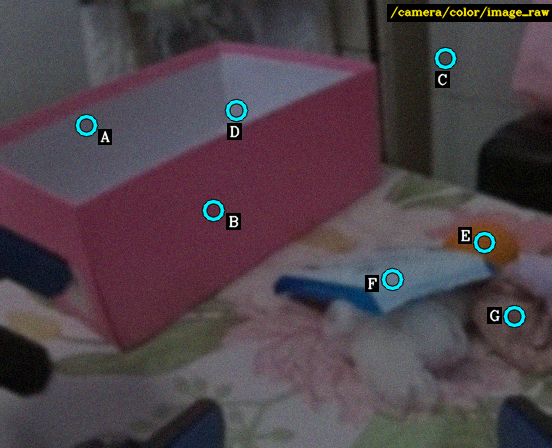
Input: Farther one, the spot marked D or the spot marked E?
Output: the spot marked D
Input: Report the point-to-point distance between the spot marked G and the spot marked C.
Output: roughly 932 millimetres
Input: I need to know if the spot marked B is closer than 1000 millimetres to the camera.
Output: yes
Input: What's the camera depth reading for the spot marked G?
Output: roughly 336 millimetres
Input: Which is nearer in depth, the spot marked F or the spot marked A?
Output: the spot marked F
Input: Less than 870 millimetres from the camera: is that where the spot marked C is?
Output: no
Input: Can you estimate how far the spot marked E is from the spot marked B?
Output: roughly 176 millimetres
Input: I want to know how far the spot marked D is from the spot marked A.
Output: roughly 170 millimetres
